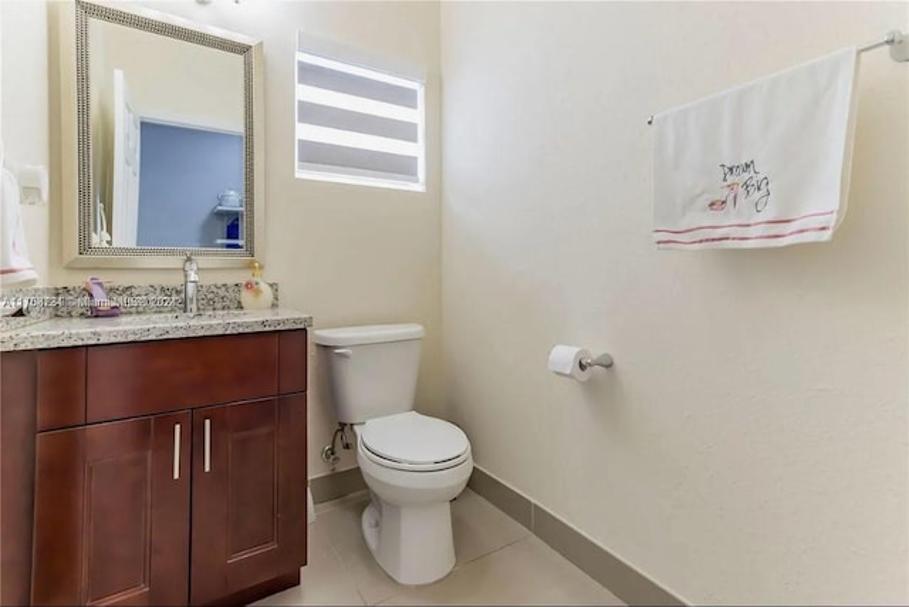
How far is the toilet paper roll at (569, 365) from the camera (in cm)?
135.7
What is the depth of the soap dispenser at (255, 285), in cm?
168.8
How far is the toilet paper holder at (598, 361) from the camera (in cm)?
137.8
